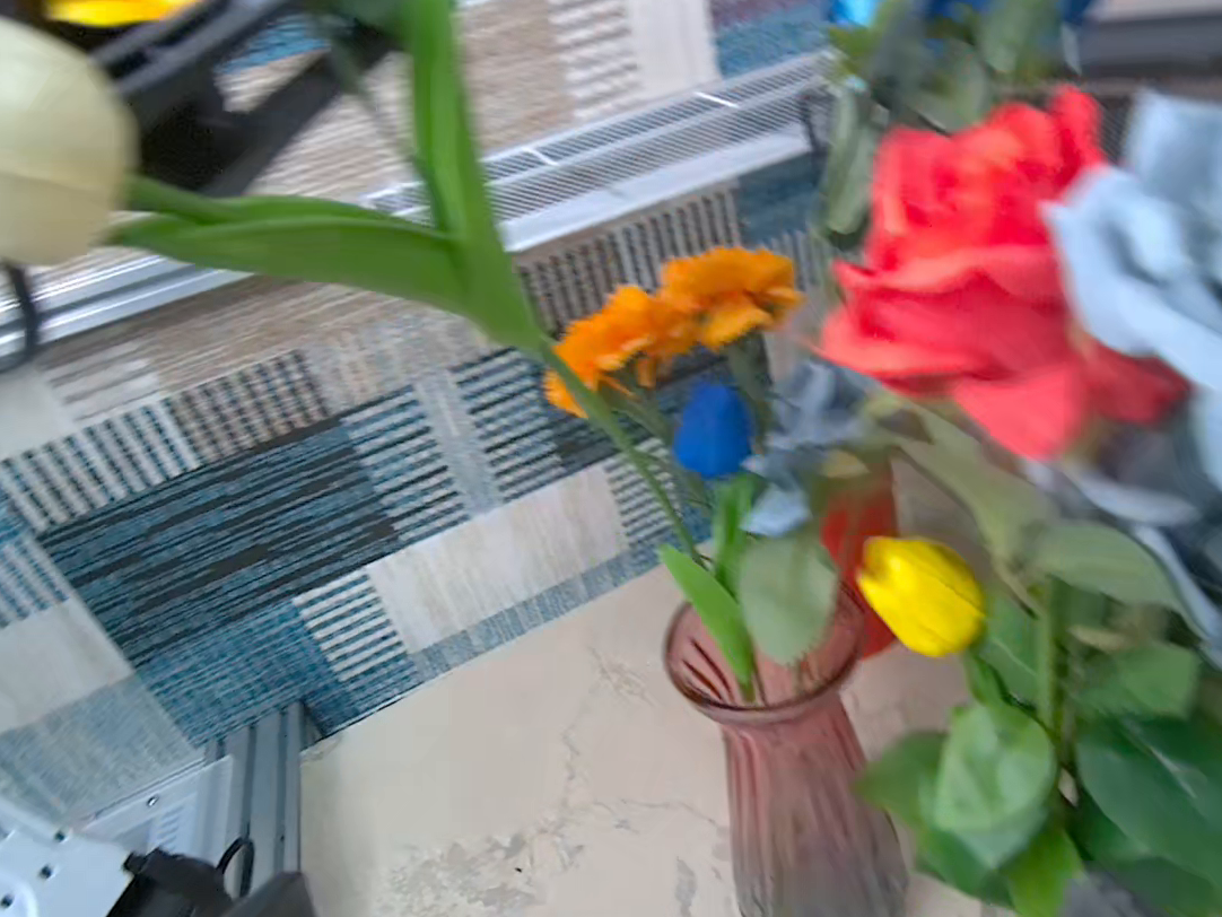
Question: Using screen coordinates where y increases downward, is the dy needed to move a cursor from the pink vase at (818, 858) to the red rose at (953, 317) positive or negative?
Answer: Negative

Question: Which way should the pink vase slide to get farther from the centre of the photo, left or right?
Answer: Right

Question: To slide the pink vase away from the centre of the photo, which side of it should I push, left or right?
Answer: Left

